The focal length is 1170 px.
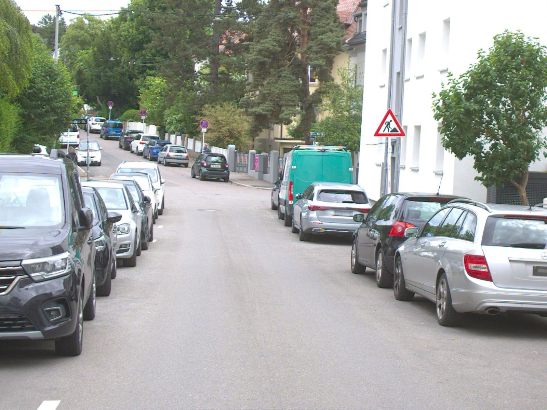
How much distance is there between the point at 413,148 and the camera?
3684cm

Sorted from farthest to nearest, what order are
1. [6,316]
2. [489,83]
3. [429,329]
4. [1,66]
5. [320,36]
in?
[320,36] > [1,66] > [489,83] > [429,329] > [6,316]

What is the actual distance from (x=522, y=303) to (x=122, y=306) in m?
5.00

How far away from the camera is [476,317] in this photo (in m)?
13.5

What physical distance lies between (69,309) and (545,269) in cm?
549

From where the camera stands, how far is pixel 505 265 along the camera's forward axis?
12552 millimetres

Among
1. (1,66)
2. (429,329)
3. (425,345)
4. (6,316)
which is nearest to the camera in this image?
(6,316)

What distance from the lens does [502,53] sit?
29.0m

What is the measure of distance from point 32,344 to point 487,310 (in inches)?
204

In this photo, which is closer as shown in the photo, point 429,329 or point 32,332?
point 32,332

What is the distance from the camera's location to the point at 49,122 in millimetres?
40610

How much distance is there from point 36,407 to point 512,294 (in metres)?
6.08

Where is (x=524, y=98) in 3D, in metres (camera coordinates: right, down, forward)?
(5.51, -2.33, 25.72)

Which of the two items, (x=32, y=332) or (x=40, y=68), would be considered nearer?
(x=32, y=332)

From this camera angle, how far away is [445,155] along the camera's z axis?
31580 millimetres

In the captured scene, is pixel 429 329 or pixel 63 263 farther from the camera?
pixel 429 329

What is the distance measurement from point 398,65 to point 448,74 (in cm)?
871

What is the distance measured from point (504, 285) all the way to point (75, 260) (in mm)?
4954

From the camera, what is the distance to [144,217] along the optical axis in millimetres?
20932

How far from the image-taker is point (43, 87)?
38.5 metres

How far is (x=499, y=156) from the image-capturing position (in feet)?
85.5

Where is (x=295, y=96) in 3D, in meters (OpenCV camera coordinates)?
(1.20, -5.80, 62.85)

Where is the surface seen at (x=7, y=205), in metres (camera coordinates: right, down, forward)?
(-2.85, 0.00, 12.50)
